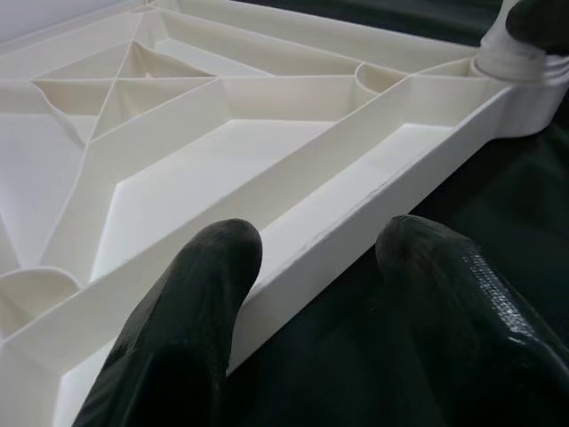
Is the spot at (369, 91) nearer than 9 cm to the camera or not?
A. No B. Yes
A

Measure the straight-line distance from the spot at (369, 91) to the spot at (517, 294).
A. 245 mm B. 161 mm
B

